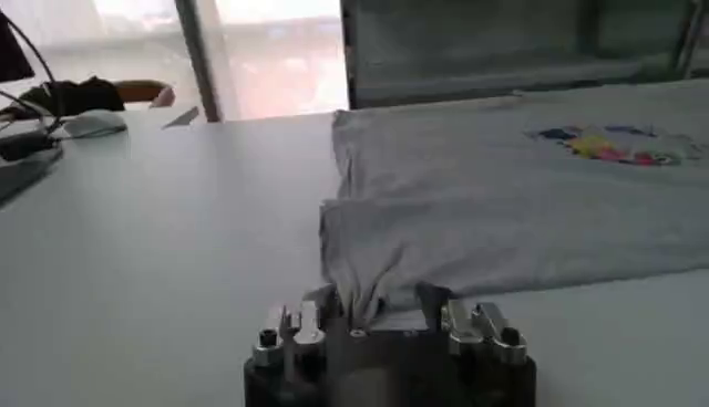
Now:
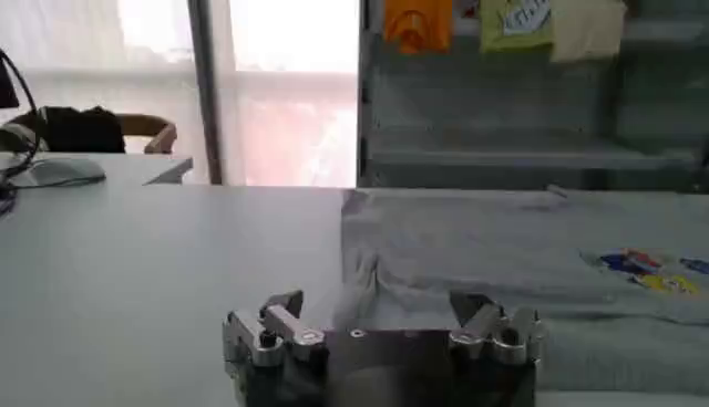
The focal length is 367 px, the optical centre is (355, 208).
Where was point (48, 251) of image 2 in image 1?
[104, 175]
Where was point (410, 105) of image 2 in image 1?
[394, 40]
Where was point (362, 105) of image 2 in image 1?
[346, 45]
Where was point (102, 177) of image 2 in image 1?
[124, 127]
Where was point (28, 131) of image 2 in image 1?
[35, 105]
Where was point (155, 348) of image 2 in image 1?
[205, 214]
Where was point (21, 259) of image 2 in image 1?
[87, 182]
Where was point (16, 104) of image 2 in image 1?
[31, 74]
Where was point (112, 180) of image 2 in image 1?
[132, 130]
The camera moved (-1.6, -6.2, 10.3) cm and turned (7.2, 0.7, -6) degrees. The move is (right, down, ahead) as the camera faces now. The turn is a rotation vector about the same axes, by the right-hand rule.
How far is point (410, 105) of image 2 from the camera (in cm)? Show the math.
Match in image 1: (394, 40)
Lens distortion: small
With the camera's turn undone = (394, 40) rotated by (-7.2, -0.7, 6) degrees = (402, 98)
Disparity in x = 402 - 410 = -8 px, too small to triangulate
Depth by eye ≈ 141.1 cm
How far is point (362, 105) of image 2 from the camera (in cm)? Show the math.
Match in image 1: (346, 45)
Lens distortion: small
With the camera's turn undone = (346, 45) rotated by (-7.2, -0.7, 6) degrees = (356, 97)
Disparity in y = 97 - 105 = -8 px, too small to triangulate
Depth by eye ≈ 138.7 cm
